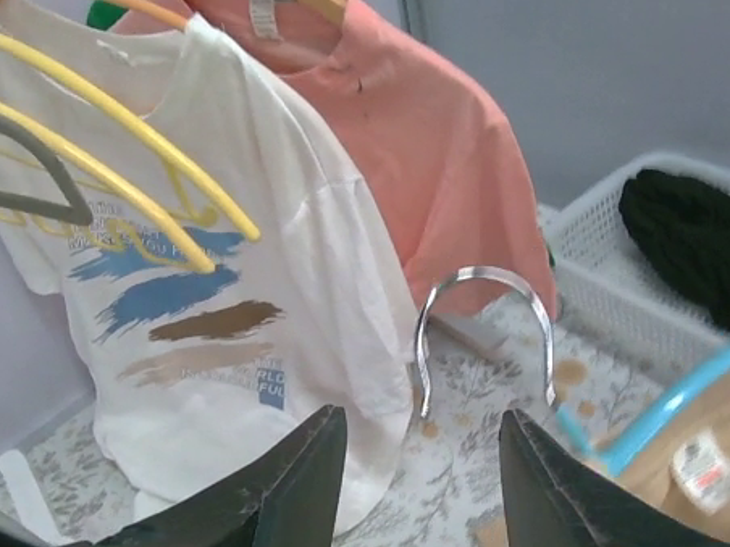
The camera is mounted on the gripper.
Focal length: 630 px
Question: the white label at (708,476) broader than 1 cm
Write 1 for yes and 0 for no.
Answer: 1

Question: i need the depth for the sleeve at (482,223)
I need it in centimeters. Digits only.
Answer: 57.8

Question: From this vantage point, how far off is the white label at (708,476) (centimeters)? Digits only.
Answer: 26.1

Question: Which is nearest the camera out of the hook at (475,271) and the shirt at (432,142)?
Answer: shirt

